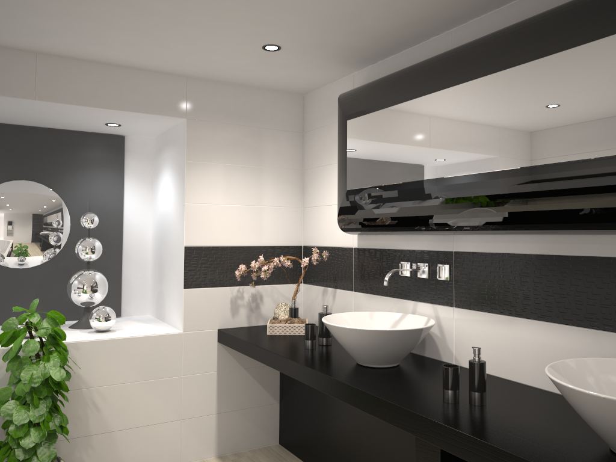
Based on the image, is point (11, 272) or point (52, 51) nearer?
point (52, 51)

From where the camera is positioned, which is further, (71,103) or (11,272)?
(11,272)

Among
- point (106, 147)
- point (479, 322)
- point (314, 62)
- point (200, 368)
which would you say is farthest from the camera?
point (106, 147)

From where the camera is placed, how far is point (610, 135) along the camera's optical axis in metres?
1.73

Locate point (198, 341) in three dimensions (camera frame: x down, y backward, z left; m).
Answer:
(0.84, -3.52, 0.72)

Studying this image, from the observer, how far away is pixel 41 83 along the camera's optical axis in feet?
10.1

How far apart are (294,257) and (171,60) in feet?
4.76

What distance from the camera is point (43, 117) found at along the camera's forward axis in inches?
138

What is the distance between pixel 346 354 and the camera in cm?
285

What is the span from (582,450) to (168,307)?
2835 millimetres

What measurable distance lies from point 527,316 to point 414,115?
104cm

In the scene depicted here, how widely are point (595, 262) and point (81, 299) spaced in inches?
119

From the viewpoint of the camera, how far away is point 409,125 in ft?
8.43

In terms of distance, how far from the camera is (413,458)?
259 centimetres

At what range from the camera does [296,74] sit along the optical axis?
349 cm

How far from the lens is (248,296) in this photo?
3.71m

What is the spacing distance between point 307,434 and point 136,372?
1.15 metres

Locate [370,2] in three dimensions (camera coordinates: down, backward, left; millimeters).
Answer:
(-952, -2401, -283)

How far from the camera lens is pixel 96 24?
8.80ft

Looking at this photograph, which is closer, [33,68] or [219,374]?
[33,68]

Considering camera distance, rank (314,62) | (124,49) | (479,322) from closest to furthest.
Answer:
(479,322) < (124,49) < (314,62)

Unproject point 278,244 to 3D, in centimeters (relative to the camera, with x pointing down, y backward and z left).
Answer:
(22, -384, 21)

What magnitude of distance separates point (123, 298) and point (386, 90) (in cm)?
261
